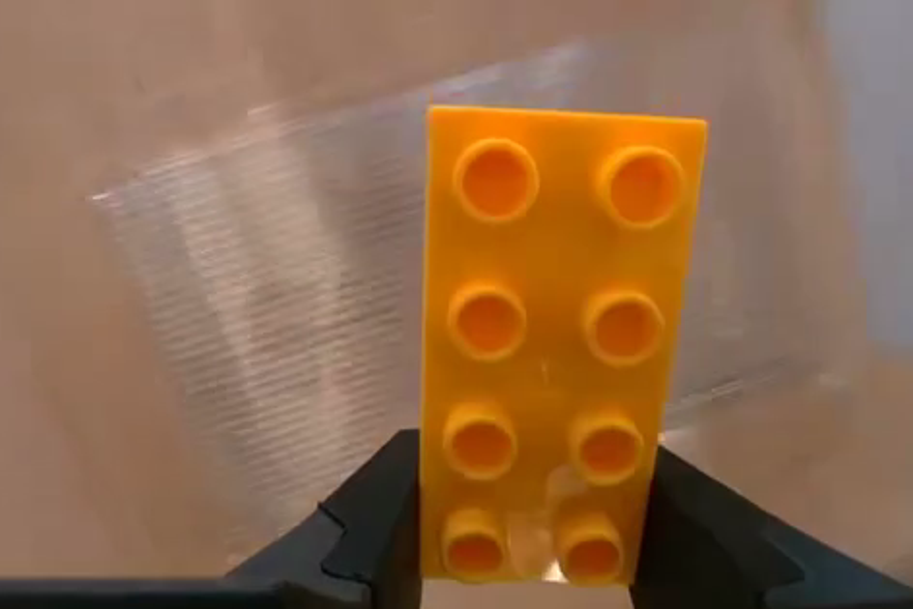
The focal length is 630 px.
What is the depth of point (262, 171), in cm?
17.9
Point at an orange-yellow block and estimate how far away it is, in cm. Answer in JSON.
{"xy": [561, 190], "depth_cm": 7.2}
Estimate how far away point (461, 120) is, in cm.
7.0
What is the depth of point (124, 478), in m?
0.186
